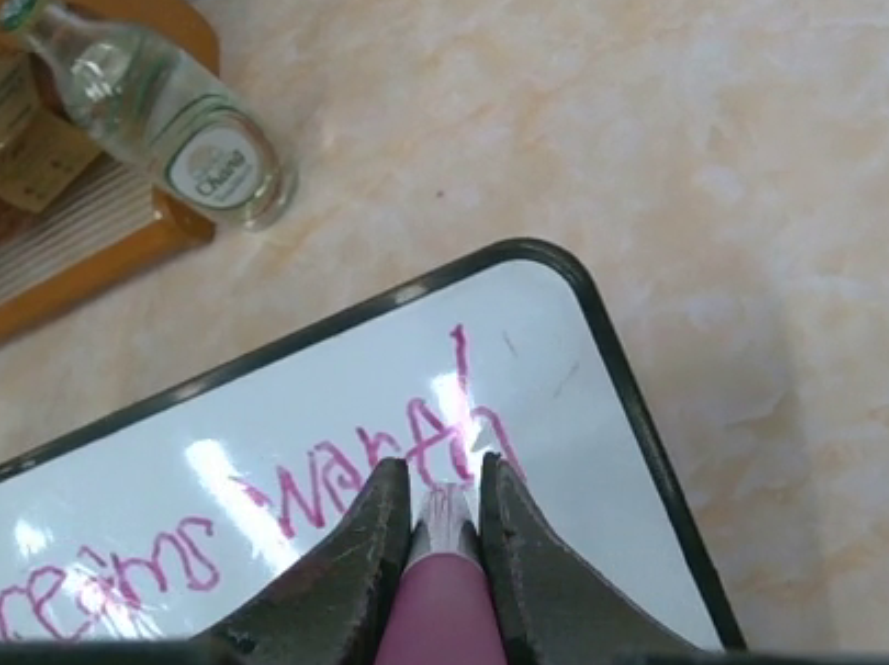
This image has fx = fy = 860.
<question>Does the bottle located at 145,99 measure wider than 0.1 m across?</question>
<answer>no</answer>
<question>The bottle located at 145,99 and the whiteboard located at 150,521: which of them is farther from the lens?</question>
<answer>the bottle</answer>
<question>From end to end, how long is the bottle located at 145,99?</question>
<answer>~16.4 cm</answer>
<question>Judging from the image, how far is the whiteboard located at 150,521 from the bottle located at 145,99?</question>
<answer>~23.8 cm</answer>
